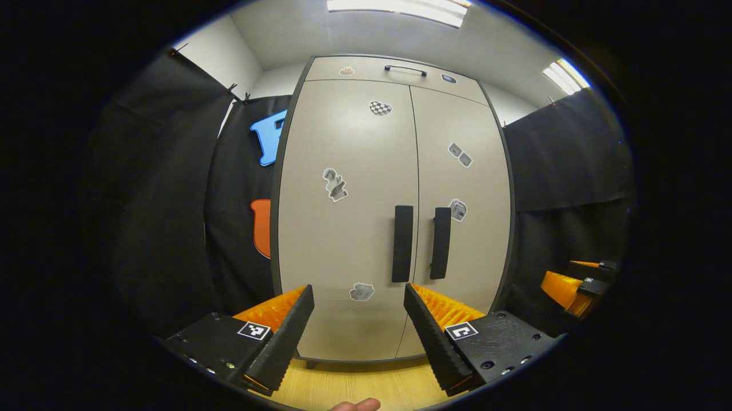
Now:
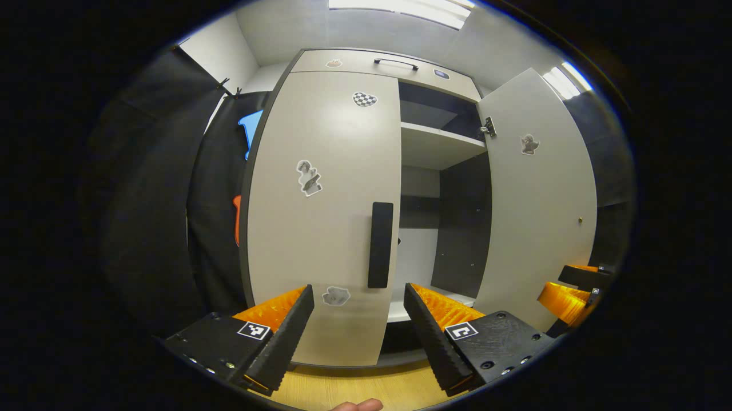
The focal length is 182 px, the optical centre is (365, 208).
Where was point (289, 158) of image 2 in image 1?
[312, 165]
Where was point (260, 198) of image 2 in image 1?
[288, 204]
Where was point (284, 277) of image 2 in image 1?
[312, 278]
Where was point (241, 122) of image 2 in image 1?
[253, 127]
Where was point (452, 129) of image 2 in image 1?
hidden
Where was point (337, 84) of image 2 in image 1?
[353, 92]
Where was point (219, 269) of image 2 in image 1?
[238, 272]
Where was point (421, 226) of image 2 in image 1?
hidden
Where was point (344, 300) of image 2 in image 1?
[369, 295]
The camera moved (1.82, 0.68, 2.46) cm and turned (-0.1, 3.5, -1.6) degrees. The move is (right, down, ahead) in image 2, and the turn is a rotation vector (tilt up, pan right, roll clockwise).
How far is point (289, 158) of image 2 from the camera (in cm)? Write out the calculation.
In image 1: (312, 165)
Lens distortion: too large to triangulate
Depth ≈ 25.9 cm
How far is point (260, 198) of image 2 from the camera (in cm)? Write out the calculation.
In image 1: (288, 204)
Lens distortion: too large to triangulate
Depth ≈ 25.0 cm
